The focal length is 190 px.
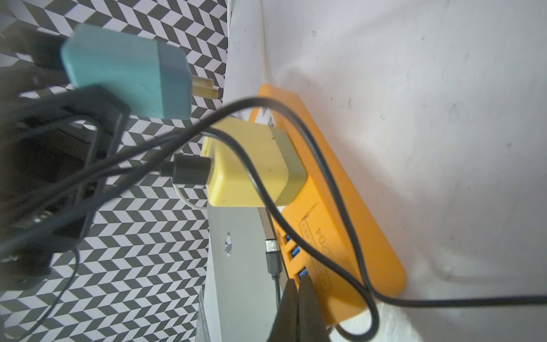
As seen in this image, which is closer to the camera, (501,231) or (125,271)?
(501,231)

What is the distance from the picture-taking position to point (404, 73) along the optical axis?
0.086 meters

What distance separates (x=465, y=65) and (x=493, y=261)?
0.211ft

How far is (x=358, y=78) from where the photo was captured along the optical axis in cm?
10.6

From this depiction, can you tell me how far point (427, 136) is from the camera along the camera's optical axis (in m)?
0.078

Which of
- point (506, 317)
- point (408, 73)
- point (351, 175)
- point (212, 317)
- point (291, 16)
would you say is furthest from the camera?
point (212, 317)

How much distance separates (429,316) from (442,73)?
0.091 meters

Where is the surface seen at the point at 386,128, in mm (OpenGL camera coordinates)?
(51, 21, -92)

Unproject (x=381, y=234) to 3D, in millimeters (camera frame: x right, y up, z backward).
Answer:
(50, -27, -95)

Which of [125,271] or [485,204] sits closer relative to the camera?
[485,204]

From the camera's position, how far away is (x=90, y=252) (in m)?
0.387

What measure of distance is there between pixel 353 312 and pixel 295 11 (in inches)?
8.07

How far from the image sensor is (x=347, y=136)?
109mm

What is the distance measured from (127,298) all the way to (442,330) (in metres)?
0.602

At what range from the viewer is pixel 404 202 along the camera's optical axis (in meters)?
0.085

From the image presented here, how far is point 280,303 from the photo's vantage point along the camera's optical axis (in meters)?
0.078

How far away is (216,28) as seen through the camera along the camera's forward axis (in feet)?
1.259
